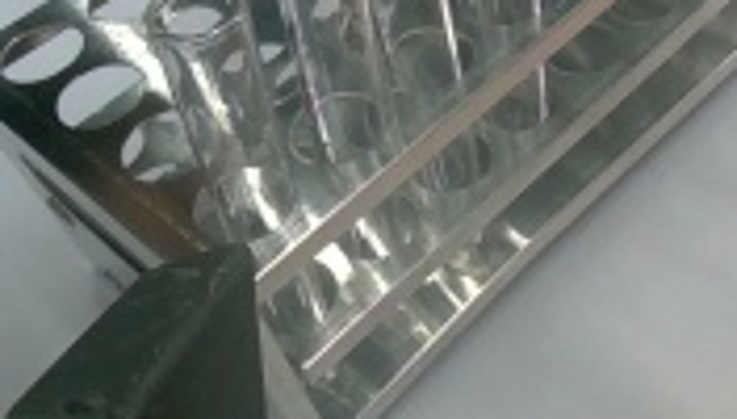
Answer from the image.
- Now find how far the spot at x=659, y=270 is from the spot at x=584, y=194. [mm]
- The spot at x=659, y=270 lies at a distance from the spot at x=584, y=194 of about 27 millimeters.
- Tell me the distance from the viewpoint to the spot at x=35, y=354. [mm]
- As far as I can tell, the spot at x=35, y=354 is 251 millimeters from the camera.
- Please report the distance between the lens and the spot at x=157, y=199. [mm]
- The spot at x=157, y=199 appears at a camera distance of 175 millimeters.
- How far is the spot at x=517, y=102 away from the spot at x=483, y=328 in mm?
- Straight-line distance, the spot at x=517, y=102 to the spot at x=483, y=328: 57 millimeters.
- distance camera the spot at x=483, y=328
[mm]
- The photo places the spot at x=483, y=328 at a depth of 225 millimeters.
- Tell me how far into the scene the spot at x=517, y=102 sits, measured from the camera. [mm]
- The estimated depth of the spot at x=517, y=102 from the camera is 209 millimeters.
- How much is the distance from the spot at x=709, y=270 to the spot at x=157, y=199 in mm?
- Straight-line distance, the spot at x=709, y=270 to the spot at x=157, y=199: 134 millimeters.
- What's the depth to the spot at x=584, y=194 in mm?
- The scene depth at the spot at x=584, y=194 is 228 millimeters.
